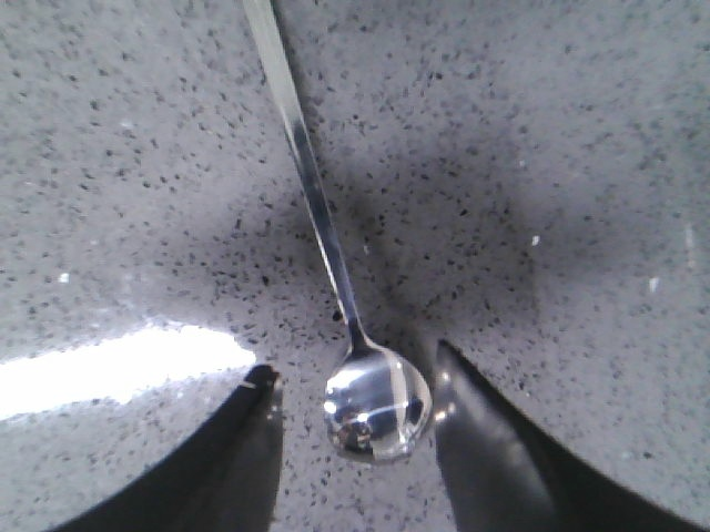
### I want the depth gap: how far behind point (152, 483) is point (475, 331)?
around 4.8 inches

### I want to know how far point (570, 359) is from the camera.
around 7.8 inches

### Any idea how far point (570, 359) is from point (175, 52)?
around 6.7 inches

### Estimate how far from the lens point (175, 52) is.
around 6.8 inches

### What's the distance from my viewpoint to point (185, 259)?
around 7.1 inches

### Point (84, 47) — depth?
around 6.7 inches

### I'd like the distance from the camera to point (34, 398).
around 7.0 inches

